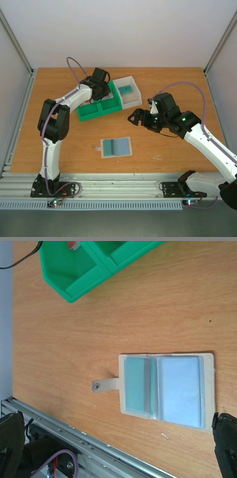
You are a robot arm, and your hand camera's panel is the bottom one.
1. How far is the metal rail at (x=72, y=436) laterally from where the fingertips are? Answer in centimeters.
10.6 to the left
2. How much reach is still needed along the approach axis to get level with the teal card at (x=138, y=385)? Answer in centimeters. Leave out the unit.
20.4
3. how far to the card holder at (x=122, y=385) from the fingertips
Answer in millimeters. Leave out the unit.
263
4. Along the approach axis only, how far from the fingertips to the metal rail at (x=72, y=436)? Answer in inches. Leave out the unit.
10.4
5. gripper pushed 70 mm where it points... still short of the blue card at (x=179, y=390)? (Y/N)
Y
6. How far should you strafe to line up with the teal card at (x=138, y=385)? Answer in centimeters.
3.3 to the right
